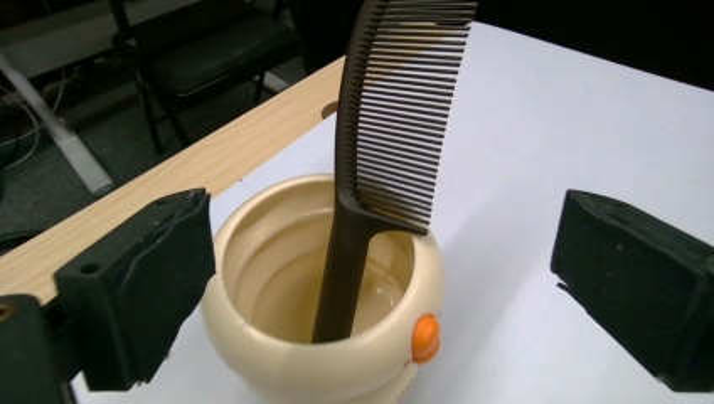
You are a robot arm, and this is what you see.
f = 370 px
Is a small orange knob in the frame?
Yes.

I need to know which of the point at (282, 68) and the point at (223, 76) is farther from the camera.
point at (282, 68)

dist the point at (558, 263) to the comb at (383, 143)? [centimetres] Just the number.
7.5

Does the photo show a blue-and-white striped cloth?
No.

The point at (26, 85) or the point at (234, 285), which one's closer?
point at (234, 285)

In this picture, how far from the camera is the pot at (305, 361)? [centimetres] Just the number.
12.3

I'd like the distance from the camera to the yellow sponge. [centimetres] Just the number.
Yellow sponge not found.

